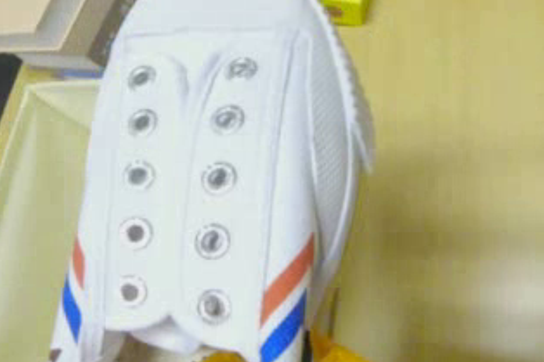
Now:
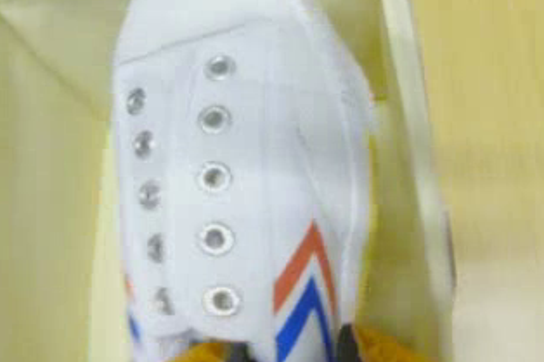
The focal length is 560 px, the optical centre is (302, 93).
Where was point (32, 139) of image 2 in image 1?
[71, 169]
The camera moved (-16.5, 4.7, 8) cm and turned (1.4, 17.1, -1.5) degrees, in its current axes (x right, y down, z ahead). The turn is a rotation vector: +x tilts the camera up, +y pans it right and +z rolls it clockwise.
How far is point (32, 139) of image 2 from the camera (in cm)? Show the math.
Same point in image 1: (71, 169)
Lens distortion: too large to triangulate
Estimated depth ≈ 27.0 cm
